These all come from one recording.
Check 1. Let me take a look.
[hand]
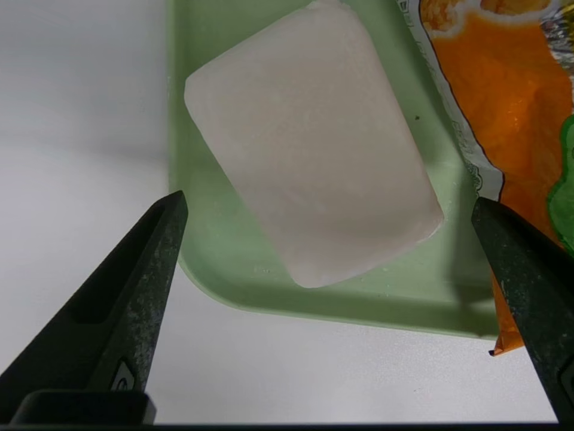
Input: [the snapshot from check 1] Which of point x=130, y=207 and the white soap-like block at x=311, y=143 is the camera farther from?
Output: point x=130, y=207
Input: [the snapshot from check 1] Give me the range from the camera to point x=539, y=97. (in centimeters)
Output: approximately 9.3 centimetres
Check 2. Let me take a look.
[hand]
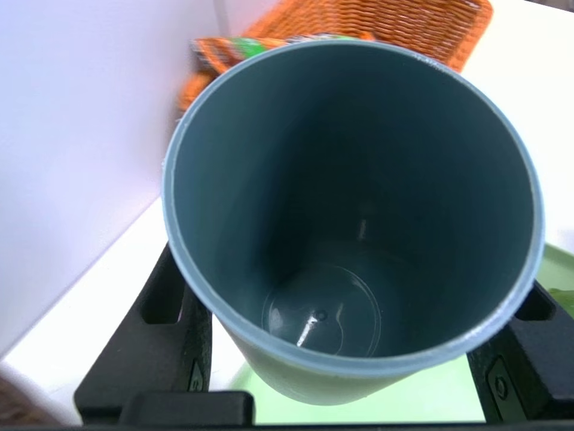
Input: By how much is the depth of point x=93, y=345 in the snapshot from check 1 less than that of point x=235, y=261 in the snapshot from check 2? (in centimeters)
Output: 5.3 centimetres
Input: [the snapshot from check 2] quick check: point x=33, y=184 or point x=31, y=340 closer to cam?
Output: point x=33, y=184
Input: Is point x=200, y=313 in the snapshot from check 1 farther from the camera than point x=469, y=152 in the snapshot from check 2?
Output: yep
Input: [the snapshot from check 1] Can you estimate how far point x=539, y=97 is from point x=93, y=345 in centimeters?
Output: approximately 11.3 centimetres
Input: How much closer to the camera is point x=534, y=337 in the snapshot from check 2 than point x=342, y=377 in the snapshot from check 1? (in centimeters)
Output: 11.9 centimetres
